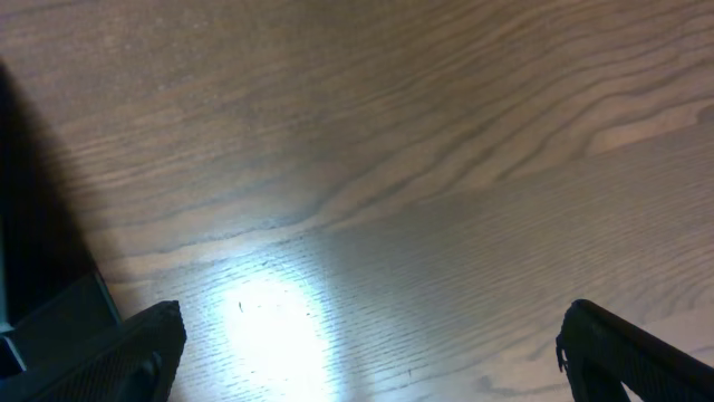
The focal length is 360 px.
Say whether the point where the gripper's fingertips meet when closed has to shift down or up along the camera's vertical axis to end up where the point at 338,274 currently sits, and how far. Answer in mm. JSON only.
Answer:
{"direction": "down", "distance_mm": 26}

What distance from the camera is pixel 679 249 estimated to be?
32.8cm

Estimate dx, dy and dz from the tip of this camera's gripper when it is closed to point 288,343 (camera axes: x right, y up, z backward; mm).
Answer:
(-55, -87, -211)

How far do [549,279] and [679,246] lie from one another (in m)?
0.127

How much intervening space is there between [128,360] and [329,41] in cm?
23.3

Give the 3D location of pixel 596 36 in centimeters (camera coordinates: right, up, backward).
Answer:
(18.5, 12.4, -27.4)

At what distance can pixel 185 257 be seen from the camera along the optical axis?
0.279 metres

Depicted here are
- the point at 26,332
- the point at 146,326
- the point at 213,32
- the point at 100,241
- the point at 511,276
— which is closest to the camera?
the point at 146,326

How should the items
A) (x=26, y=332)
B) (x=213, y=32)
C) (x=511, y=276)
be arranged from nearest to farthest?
1. (x=26, y=332)
2. (x=213, y=32)
3. (x=511, y=276)

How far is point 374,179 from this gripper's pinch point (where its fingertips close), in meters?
0.193

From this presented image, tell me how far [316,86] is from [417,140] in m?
0.086

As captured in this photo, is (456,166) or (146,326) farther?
(456,166)

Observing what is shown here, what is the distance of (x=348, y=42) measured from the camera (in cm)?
25.6

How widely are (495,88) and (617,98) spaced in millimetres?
104

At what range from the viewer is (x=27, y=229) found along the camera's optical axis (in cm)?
26.0

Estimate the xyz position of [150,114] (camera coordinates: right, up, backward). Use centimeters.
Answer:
(-14.3, 5.9, -25.2)

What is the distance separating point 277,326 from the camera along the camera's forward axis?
11.85 inches

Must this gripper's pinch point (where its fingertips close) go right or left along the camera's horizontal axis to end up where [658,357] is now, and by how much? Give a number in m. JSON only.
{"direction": "right", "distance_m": 0.055}

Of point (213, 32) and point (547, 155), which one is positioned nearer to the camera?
point (213, 32)

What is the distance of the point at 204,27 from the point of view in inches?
9.56

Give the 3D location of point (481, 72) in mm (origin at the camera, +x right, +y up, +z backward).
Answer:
(96, 96, -270)

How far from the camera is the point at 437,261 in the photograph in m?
0.303

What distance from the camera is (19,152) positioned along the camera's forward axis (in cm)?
24.8

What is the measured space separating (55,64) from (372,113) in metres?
0.215

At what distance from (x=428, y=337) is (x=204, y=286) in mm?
195

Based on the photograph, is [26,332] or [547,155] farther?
[547,155]

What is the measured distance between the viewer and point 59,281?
25.5 centimetres
